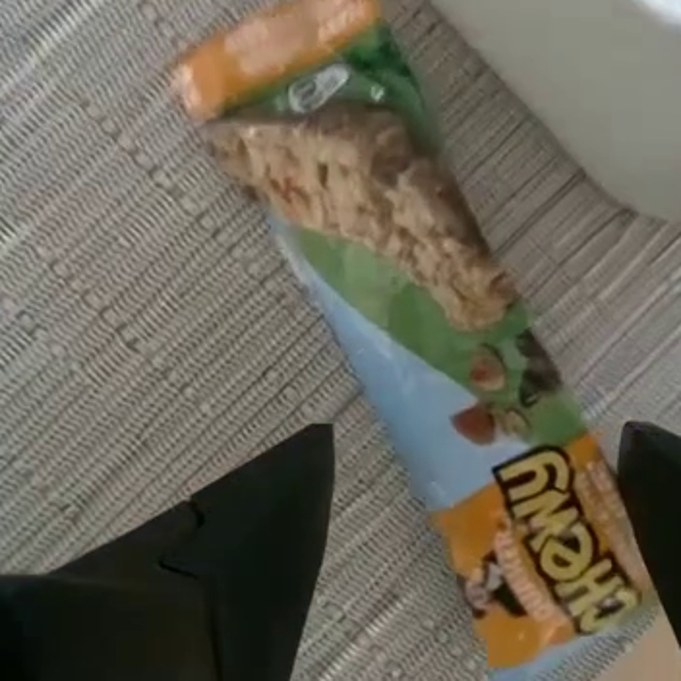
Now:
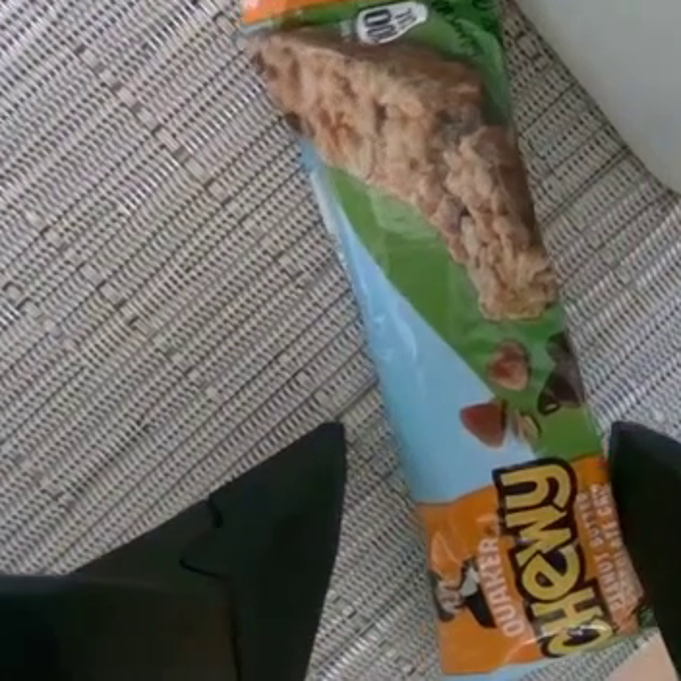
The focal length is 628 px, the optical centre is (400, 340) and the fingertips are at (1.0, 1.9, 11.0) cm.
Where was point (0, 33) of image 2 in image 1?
[17, 93]
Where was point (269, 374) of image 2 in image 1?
[258, 389]
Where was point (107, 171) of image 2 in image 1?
[109, 208]
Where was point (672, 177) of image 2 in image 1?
[624, 194]
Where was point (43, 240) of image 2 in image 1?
[52, 272]
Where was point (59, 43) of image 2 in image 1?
[67, 99]
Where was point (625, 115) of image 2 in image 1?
[574, 140]
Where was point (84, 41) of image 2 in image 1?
[89, 96]
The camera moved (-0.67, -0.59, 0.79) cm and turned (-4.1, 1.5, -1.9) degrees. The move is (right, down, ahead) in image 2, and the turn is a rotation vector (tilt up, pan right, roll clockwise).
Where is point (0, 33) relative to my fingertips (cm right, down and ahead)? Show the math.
Match in image 1: (17, 93)
Lens distortion: small
Without the rotation = (17, 93) rotated by (4.1, -1.5, 1.9) degrees = (-9, 21)
Shift in y = 21 − 33 = -12 px
Pixels from centre = 21 − 340 = -319 px
Depth = (focal length × move down − pixels from centre × move ahead) / shift = (628 × (-0.59) − (-319) × 0.79) / (-12) = (-370.52 − (-252.01)) / (-12) = -118.51 / (-12) = 9.9 cm
Right of the camera = (x − centre x) × depth / focal length = (0 − 400) × 9.9 / 628 = -6.3 cm
Down from the camera = (y − centre y) × depth / focal length = (33 − 340) × 9.9 / 628 = -4.8 cm
From the fingertips = (right, down, depth) − fingertips = (-6.3, -4.8, 9.9) − (1.0, 1.9, 11.0) = (-7.3, -6.7, -1.1) cm
Would the fingertips close on that exact spot? no
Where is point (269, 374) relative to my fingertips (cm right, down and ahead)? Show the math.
Match in image 1: (258, 389)
Lens distortion: small
Without the rotation = (258, 389) rotated by (4.1, -1.5, 1.9) degrees = (240, 339)
Shift in y = 339 − 374 = -35 px
Pixels from centre = 339 − 340 = -1 px
Depth = (focal length × move down − pixels from centre × move ahead) / shift = (628 × (-0.59) − (-1) × 0.79) / (-35) = (-370.52 − (-0.79)) / (-35) = -369.73 / (-35) = 10.6 cm
Right of the camera = (x − centre x) × depth / focal length = (269 − 400) × 10.6 / 628 = -2.2 cm
Down from the camera = (y − centre y) × depth / focal length = (374 − 340) × 10.6 / 628 = 0.6 cm
From the fingertips = (right, down, depth) − fingertips = (-2.2, 0.6, 10.6) − (1.0, 1.9, 11.0) = (-3.2, -1.3, -0.4) cm
Would the fingertips close on that exact spot? maybe
